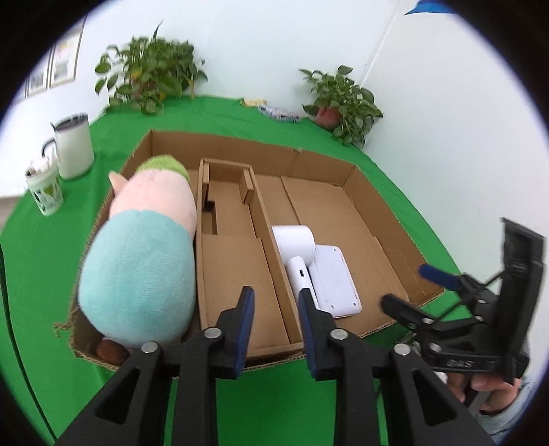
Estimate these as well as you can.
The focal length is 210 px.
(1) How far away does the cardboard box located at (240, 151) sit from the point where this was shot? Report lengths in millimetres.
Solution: approx. 368 mm
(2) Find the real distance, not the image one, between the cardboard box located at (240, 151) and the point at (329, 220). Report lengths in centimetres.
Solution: approx. 21.4 cm
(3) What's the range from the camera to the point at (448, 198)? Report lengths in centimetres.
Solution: approx. 56.2 cm
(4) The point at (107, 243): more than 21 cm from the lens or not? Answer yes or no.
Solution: no
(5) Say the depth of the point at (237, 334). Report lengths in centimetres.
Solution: approx. 7.9 cm
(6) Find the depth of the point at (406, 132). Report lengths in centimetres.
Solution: approx. 71.3 cm
